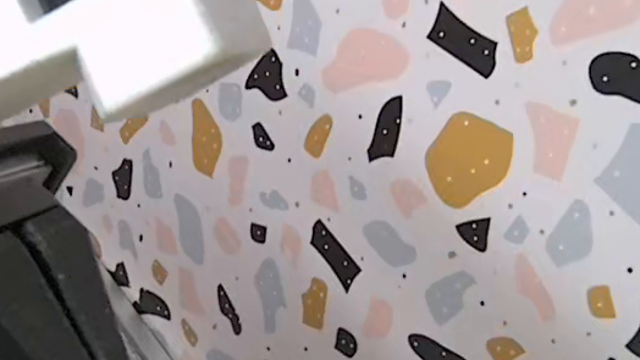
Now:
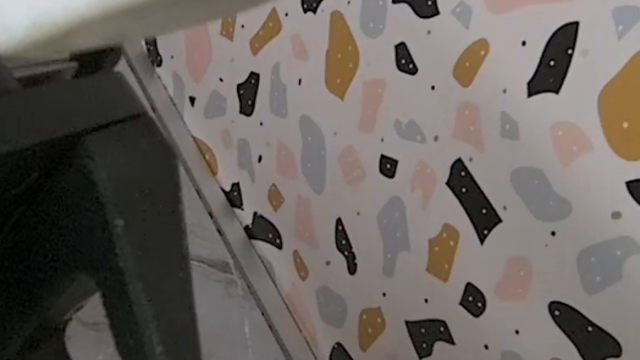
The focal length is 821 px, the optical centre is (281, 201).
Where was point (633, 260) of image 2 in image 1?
[469, 290]
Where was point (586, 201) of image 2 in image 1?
[427, 245]
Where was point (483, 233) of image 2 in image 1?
[346, 282]
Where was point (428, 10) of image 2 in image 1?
[277, 93]
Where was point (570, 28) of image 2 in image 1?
[396, 101]
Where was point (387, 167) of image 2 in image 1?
[258, 234]
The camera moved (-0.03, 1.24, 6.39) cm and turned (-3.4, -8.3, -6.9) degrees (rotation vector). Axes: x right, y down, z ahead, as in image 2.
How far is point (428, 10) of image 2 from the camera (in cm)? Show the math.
Match in image 1: (277, 93)
Lens distortion: small, but non-square pixels can throw off triangulation
Depth ~ 56.3 cm
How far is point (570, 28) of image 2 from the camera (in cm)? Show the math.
Match in image 1: (396, 101)
Lens distortion: small, but non-square pixels can throw off triangulation
Depth ~ 47.9 cm
